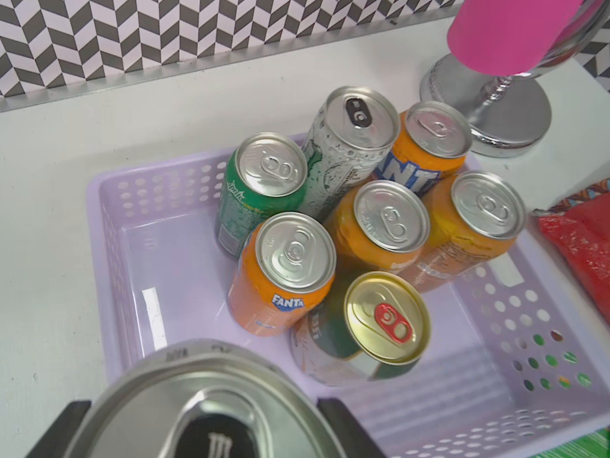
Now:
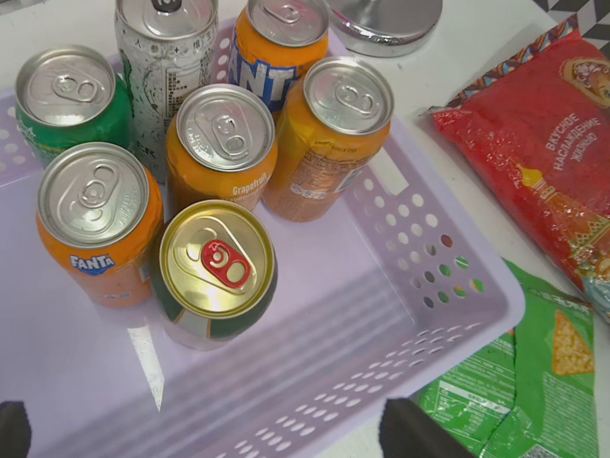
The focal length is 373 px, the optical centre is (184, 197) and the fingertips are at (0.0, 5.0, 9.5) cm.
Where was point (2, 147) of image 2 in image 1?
[184, 192]
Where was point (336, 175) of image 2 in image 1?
[466, 264]
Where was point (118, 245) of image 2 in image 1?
[312, 293]
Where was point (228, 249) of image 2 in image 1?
[395, 312]
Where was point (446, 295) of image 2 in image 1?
[549, 382]
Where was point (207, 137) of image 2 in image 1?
[376, 221]
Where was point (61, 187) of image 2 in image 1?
[269, 241]
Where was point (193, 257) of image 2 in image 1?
[368, 313]
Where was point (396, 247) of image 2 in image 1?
[501, 331]
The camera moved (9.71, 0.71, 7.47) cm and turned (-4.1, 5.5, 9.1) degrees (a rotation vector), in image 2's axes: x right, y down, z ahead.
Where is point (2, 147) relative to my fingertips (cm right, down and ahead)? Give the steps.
Match in image 1: (184, 192)
Lens distortion: small
Without the rotation = (184, 192) rotated by (4.1, -5.5, -9.1) degrees = (145, 168)
Shift in x = 145 - 2 = 143 px
Pixels from centre = 145 - 184 = -39 px
Depth = (focal length × move right - pixels from centre × move ahead) / shift = (373 × 9.71 - (-39) × 7.47) / 143 = (3621.83 - (-291.33)) / 143 = 3913.16 / 143 = 27.4 cm
Right of the camera ≈ -13.4 cm
Down from the camera ≈ -3.4 cm
Offset = (right, down, depth) - fingertips = (-13.4, -3.4, 27.4) - (0.0, 5.0, 9.5) = (-13.4, -8.4, 17.9) cm
Would closing now pinch that exact spot? no
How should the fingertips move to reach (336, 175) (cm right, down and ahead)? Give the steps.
Match in image 1: (466, 264)
Lens distortion: small
Without the rotation = (466, 264) rotated by (4.1, -5.5, -9.1) degrees = (416, 194)
Shift in x = 416 - 336 = 80 px
Pixels from centre = 416 - 184 = 232 px
Depth = (focal length × move right - pixels from centre × move ahead) / shift = (373 × 9.71 - 232 × 7.47) / 80 = (3621.83 - 1733.04) / 80 = 1888.79 / 80 = 23.6 cm
Right of the camera = (x - centre x) × depth / focal length = (336 - 184) × 23.6 / 373 = 9.6 cm
Down from the camera = (y - centre y) × depth / focal length = (175 - 197) × 23.6 / 373 = -1.4 cm
Offset = (right, down, depth) - fingertips = (9.6, -1.4, 23.6) - (0.0, 5.0, 9.5) = (9.6, -6.4, 14.1) cm
Would closing now pinch that exact spot? no
